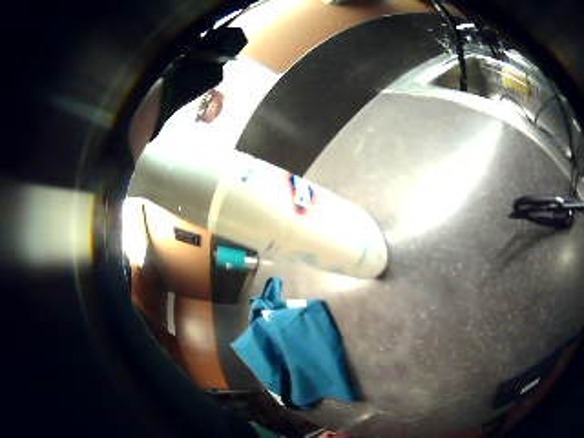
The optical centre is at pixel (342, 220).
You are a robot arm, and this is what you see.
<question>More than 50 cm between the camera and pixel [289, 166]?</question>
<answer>Nope</answer>
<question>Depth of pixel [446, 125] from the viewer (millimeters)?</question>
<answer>Approximately 160 mm.</answer>
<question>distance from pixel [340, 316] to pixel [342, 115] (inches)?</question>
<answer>16.5 in</answer>
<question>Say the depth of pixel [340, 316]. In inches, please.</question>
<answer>It's about 7.1 in away.</answer>
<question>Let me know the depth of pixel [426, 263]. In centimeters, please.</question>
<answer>Somewhere near 13.7 cm.</answer>
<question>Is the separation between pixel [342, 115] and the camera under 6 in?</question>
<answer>Nope</answer>
